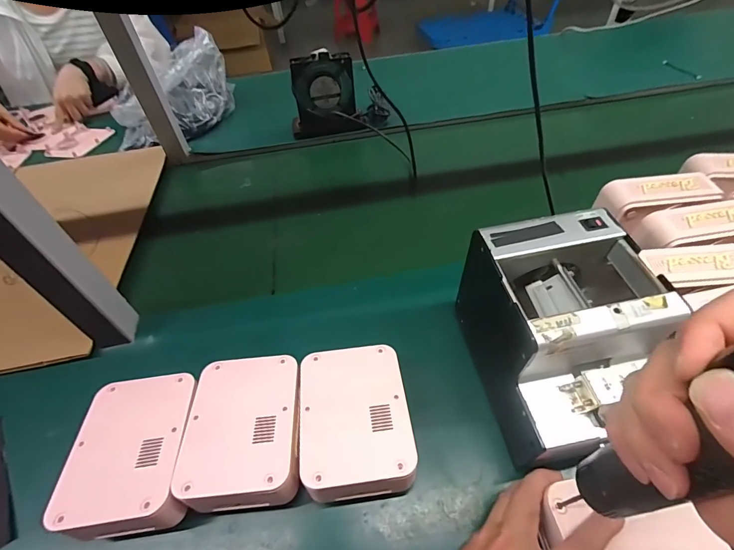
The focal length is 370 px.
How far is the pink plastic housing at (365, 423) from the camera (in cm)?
35.6
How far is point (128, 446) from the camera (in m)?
0.318
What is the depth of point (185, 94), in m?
0.742
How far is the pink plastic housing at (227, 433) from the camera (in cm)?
35.7
